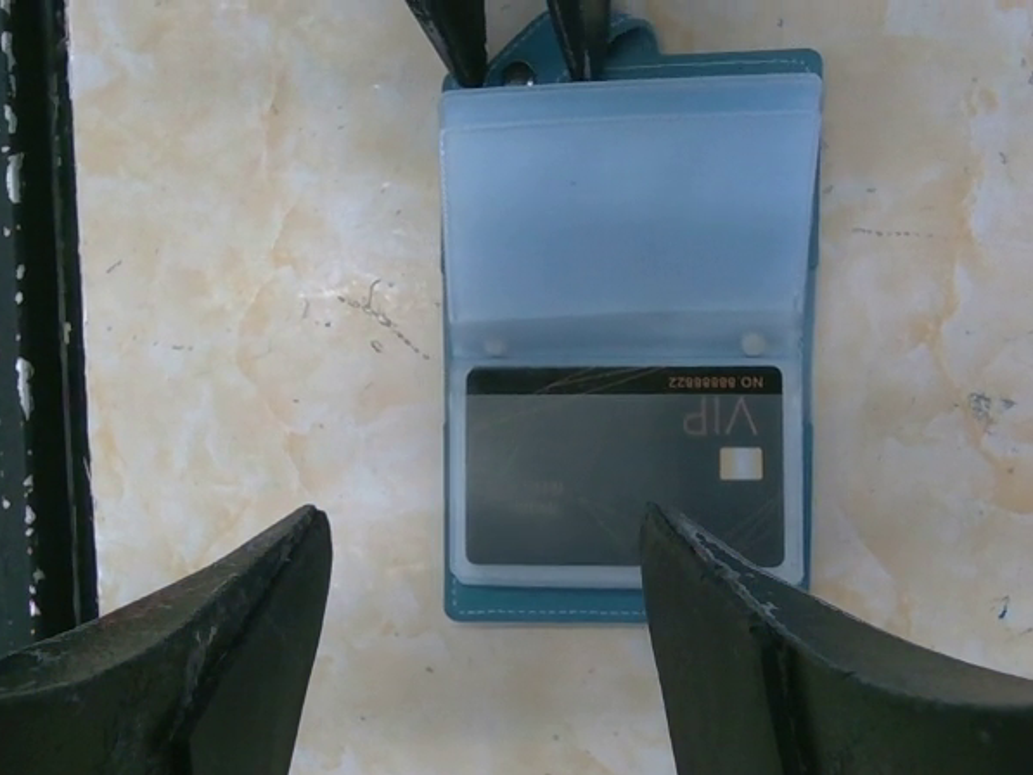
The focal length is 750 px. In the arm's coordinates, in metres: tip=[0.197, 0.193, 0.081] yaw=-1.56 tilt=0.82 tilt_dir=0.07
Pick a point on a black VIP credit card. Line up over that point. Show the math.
Black VIP credit card: pixel (597, 441)
Going straight down, the gripper lands at: (501, 486)
Offset right in the picture ≈ 0.026 m
Offset up in the picture ≈ 0.013 m
Picture right, in the arm's axes = (cos(yaw), sin(yaw)) = (cos(-1.56), sin(-1.56)) = (0.011, -1.000)
Picture up, in the arm's axes = (-sin(yaw), cos(yaw)) = (1.000, 0.011)
Move = offset right · picture right + offset up · picture up = 0.026 · (0.011, -1.000) + 0.013 · (1.000, 0.011) = (0.013, -0.026) m
Target = tip + move = (0.197, 0.193) + (0.013, -0.026) = (0.210, 0.167) m
Distance to move = √(0.013² + (-0.026)²) = 0.029 m
Already lined up (within 0.02 m)? 0.029 ≥ 0.02, so no
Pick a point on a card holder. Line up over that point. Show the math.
Card holder: pixel (634, 180)
Going straight down, the gripper lands at: (501, 486)
Offset right in the picture ≈ 0.034 m
Offset up in the picture ≈ 0.081 m
Picture right, in the arm's axes = (cos(yaw), sin(yaw)) = (cos(-1.56), sin(-1.56)) = (0.011, -1.000)
Picture up, in the arm's axes = (-sin(yaw), cos(yaw)) = (1.000, 0.011)
Move = offset right · picture right + offset up · picture up = 0.034 · (0.011, -1.000) + 0.081 · (1.000, 0.011) = (0.081, -0.033) m
Target = tip + move = (0.197, 0.193) + (0.081, -0.033) = (0.278, 0.160) m
Distance to move = √(0.081² + (-0.033)²) = 0.087 m
Already lined up (within 0.02 m)? 0.087 ≥ 0.02, so no
